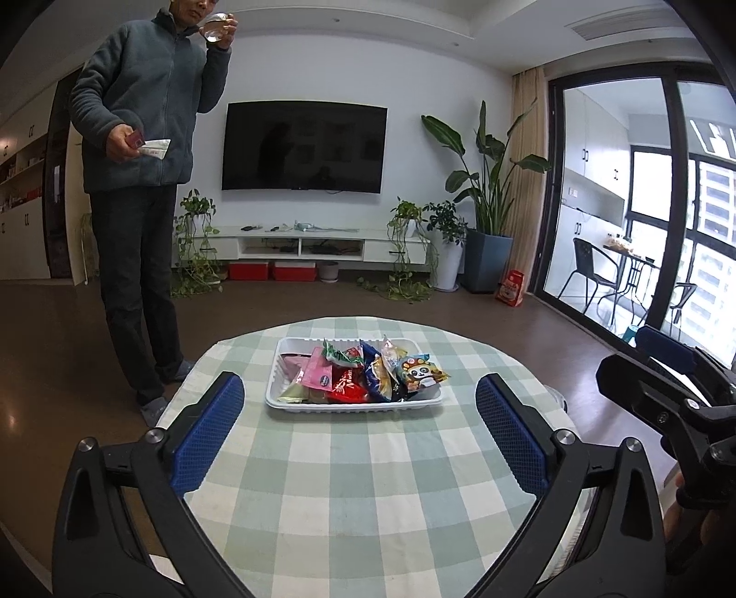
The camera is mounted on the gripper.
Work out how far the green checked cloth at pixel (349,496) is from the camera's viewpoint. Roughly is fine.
0.3 metres.
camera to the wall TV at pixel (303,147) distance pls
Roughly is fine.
2.1 metres.
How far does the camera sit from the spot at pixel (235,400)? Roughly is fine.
0.1 metres.
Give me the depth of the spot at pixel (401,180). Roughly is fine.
2.3 metres.
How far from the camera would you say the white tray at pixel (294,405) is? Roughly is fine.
0.4 metres.
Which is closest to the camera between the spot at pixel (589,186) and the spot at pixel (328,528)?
The spot at pixel (328,528).
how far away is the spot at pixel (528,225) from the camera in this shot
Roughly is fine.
2.3 metres.
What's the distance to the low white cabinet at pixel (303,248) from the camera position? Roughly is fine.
2.3 metres.
